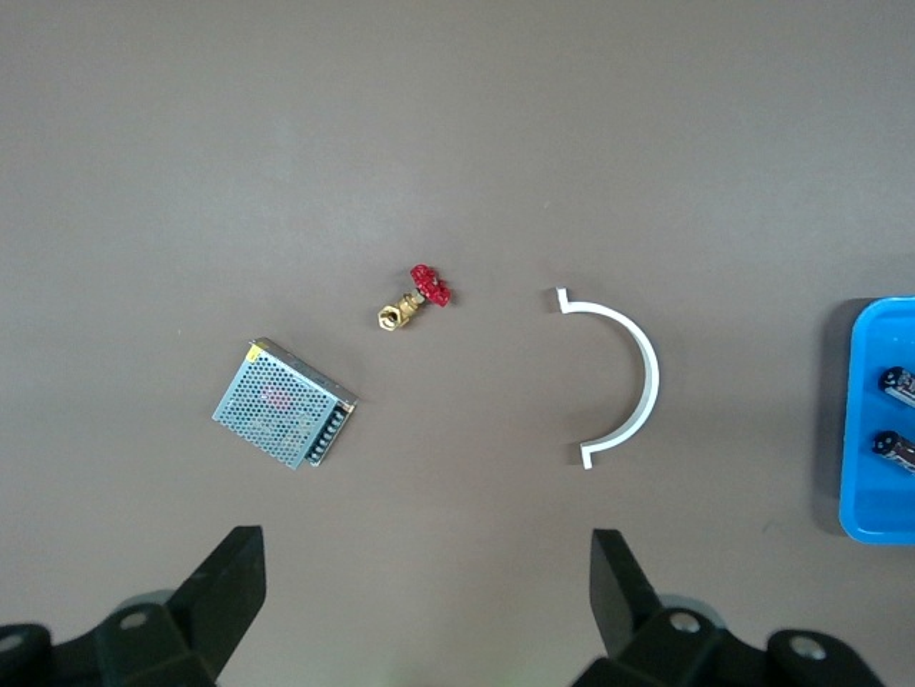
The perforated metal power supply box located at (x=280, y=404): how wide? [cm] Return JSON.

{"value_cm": 12.5}

